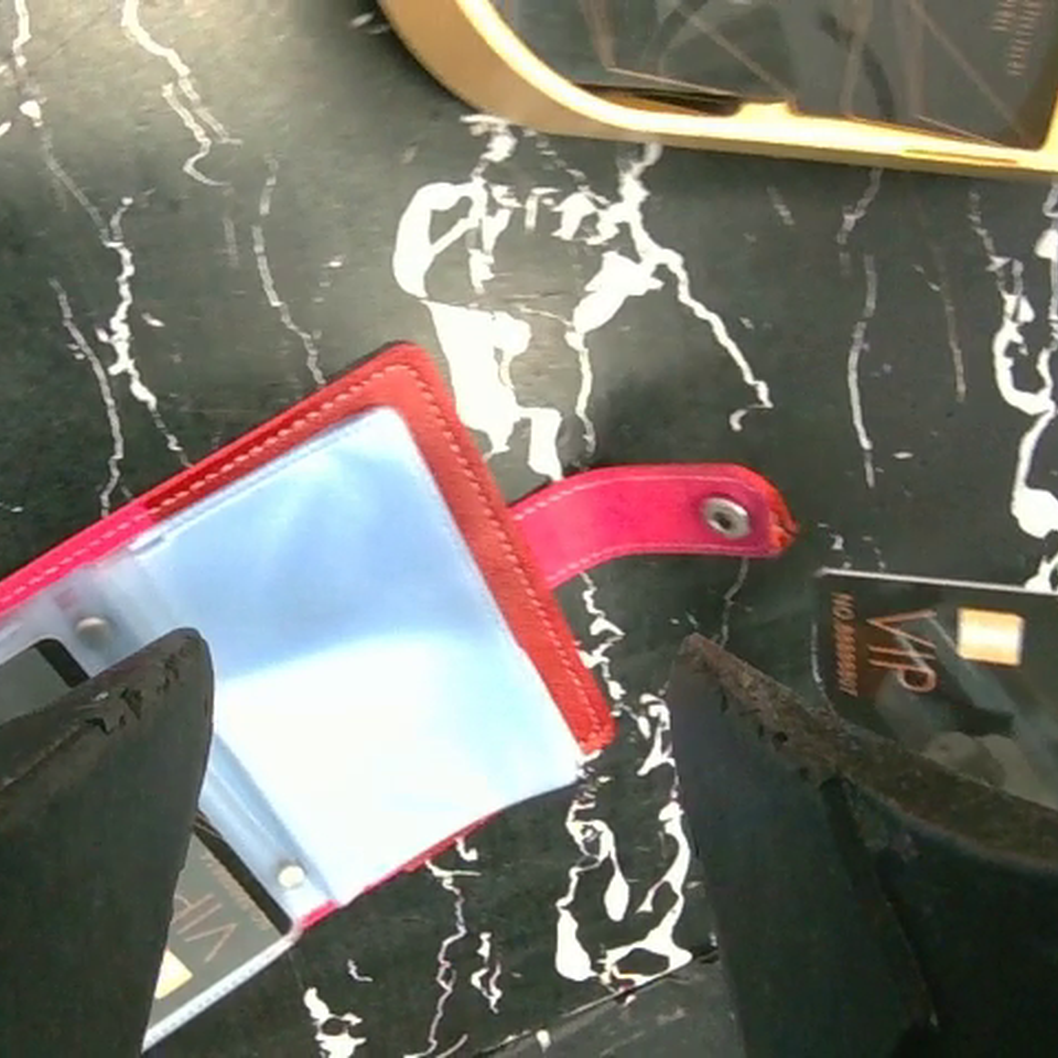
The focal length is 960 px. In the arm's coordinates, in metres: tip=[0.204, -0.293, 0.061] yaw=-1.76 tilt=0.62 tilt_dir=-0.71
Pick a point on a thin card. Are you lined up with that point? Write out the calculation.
Thin card: pixel (1017, 682)
Spot straight below the gripper: (378, 574)
Error right in the picture ~ 0.085 m
Error up in the picture ~ -0.005 m
Picture right, in the arm's axes = (cos(yaw), sin(yaw)) = (cos(-1.76), sin(-1.76)) = (-0.188, -0.982)
Picture up, in the arm's axes = (-sin(yaw), cos(yaw)) = (0.982, -0.188)
Move = error right * picture right + error up * picture up = 0.085 * (-0.188, -0.982) + (-0.005) * (0.982, -0.188) = (-0.021, -0.083) m
Target = tip + move = (0.204, -0.293) + (-0.021, -0.083) = (0.183, -0.376) m
Length of the move = sqrt((-0.021)**2 + (-0.083)**2) = 0.086 m
Lined up (within 0.02 m)? 0.086 >= 0.02, so no
